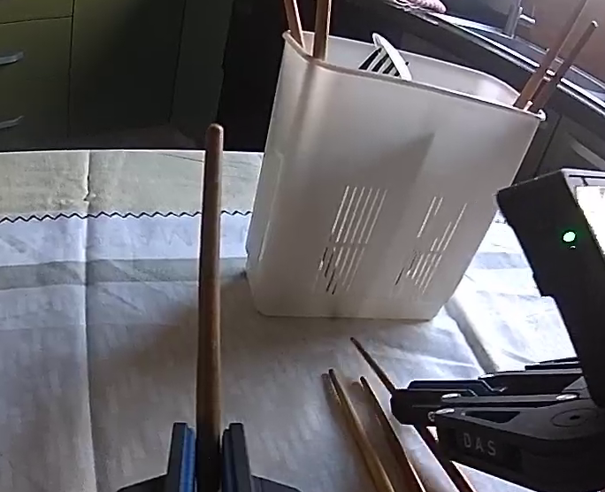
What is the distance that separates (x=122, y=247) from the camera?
13.49 inches

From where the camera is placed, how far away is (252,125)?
5.253 ft

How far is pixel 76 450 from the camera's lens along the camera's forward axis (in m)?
0.217

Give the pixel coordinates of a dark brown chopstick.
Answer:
(211, 295)

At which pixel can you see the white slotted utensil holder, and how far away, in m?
[378, 189], 0.282 m

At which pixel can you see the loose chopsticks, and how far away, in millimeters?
(378,481), 247 millimeters

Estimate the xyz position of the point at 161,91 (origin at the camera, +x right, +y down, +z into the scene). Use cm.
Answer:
(-48.6, -56.2, 185.5)

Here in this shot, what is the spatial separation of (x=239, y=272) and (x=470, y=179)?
0.518ft

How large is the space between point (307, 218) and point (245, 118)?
139.5 centimetres

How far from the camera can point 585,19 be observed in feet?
4.049

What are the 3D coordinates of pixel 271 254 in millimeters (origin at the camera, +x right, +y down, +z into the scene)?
(-17, 5, 298)

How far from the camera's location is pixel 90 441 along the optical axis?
0.224 m

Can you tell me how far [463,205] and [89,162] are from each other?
29.6cm

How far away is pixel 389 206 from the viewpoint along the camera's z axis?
0.290 m

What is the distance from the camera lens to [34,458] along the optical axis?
0.207 meters

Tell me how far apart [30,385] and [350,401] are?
0.553ft

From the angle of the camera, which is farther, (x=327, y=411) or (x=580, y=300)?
(x=327, y=411)

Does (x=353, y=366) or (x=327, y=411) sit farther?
(x=353, y=366)

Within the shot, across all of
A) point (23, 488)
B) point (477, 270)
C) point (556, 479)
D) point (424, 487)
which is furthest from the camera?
point (477, 270)

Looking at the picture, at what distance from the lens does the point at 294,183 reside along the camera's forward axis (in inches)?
10.66
